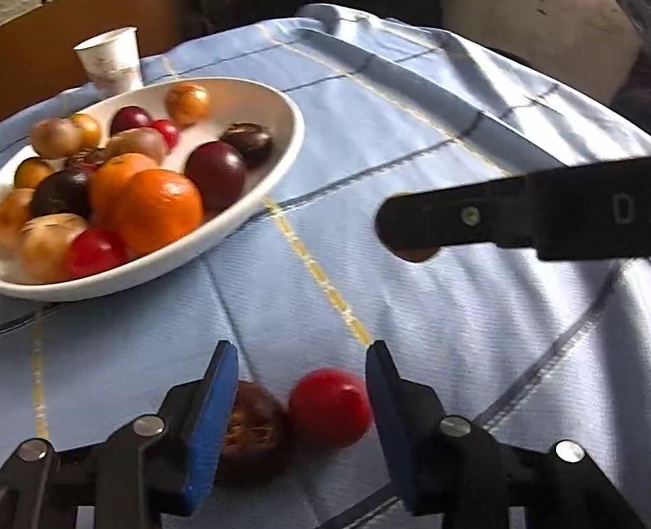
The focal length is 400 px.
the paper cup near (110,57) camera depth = 13.7 inches
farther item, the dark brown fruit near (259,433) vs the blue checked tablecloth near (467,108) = the blue checked tablecloth
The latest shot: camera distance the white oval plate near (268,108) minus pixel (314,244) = 2.6 inches
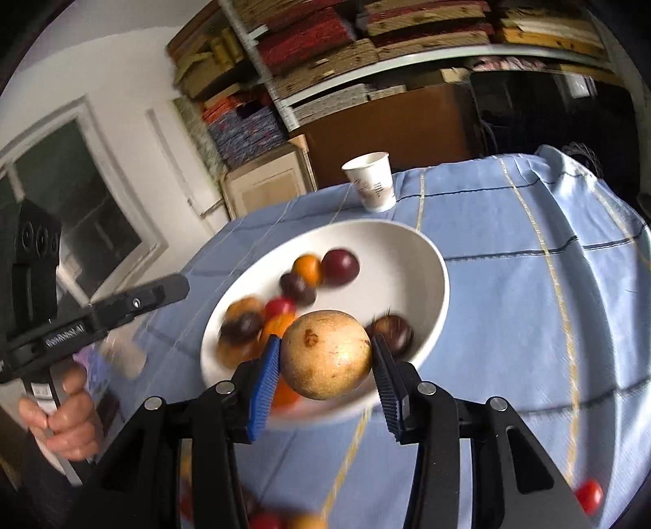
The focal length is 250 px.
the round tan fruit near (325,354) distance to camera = 4.0 inches
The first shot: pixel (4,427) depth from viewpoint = 5.3 inches
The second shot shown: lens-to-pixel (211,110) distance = 49.5 inches
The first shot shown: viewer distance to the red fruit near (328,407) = 5.0 inches
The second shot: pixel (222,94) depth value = 47.0 inches
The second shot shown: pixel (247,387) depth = 3.2 inches
